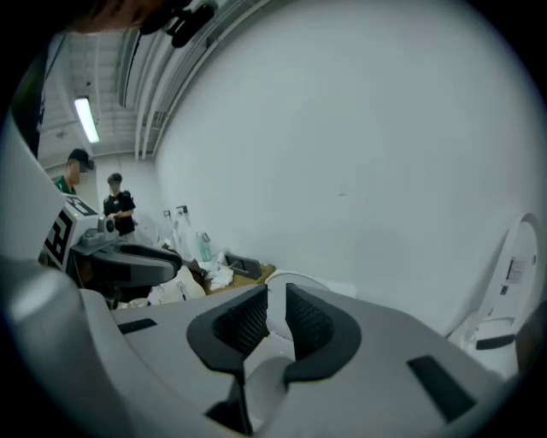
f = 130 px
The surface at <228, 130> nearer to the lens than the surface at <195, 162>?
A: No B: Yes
B
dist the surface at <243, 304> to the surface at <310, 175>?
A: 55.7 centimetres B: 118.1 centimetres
A
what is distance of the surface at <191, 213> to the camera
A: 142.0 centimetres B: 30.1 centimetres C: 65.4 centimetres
A
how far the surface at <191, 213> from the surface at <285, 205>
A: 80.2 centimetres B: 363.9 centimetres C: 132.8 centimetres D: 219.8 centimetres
C
